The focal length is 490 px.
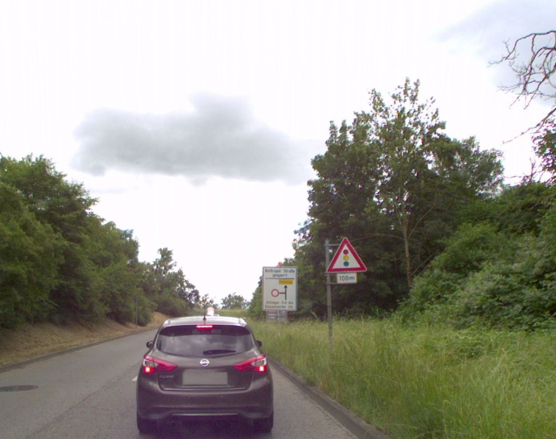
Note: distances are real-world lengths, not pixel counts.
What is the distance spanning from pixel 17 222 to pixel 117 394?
1018cm

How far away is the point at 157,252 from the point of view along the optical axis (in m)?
77.1

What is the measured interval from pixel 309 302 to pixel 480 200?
503 inches

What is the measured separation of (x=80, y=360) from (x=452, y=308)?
41.6 feet

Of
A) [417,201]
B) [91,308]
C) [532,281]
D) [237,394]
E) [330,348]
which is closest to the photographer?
[237,394]

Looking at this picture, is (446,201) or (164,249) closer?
(446,201)

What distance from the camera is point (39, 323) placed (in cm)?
2211

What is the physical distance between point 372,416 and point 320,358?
3.39m

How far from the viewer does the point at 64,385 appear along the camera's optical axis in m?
9.46

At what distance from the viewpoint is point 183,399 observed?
537cm

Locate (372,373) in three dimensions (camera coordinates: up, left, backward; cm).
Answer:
(-219, -132, -697)

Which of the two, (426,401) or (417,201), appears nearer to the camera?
(426,401)

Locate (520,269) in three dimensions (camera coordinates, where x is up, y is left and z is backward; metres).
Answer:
(-1.54, -6.86, -15.20)

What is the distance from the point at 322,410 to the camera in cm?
746

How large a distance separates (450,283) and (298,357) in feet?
41.8

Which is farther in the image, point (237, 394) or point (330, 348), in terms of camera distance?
point (330, 348)

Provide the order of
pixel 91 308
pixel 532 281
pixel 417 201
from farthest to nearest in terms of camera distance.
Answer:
pixel 417 201, pixel 91 308, pixel 532 281

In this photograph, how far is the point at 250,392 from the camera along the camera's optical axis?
5570 mm

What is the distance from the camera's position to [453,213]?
34.5 m

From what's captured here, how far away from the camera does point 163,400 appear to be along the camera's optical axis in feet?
17.7

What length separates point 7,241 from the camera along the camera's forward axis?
14.0 metres

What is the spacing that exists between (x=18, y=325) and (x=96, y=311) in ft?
33.8

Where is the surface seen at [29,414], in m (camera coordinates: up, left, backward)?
(-2.92, 3.84, -6.66)
